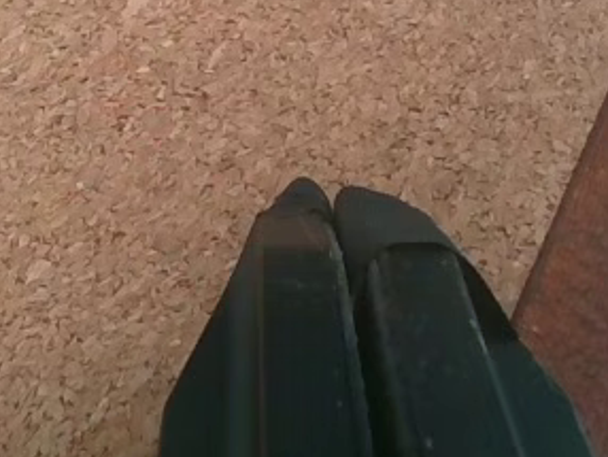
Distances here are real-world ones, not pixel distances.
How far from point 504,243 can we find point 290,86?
0.04m

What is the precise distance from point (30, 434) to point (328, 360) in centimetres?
4.0

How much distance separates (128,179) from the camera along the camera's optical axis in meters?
0.11

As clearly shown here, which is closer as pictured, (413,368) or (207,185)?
(413,368)

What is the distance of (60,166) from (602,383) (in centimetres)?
7.1

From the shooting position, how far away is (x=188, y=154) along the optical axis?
112 mm

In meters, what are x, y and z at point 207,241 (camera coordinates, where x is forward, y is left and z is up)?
(0.104, 0.012, -0.002)

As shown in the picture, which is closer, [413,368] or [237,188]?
[413,368]

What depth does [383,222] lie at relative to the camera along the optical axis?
91 mm

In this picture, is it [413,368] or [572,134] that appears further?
[572,134]

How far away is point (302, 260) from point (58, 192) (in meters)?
0.04

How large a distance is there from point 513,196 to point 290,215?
3.6 cm

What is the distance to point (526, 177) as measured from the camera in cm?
11.3

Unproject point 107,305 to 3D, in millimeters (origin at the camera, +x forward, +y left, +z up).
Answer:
(99, 23, -9)

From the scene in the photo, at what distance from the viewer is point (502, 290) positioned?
4.08 inches

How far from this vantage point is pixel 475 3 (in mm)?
132

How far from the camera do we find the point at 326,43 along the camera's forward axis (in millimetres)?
125

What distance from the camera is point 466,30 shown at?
0.13m

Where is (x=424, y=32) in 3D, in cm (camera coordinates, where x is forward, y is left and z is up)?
(12.8, -1.8, 3.0)

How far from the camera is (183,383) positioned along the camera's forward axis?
7.7 centimetres

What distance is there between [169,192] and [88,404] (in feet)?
0.10
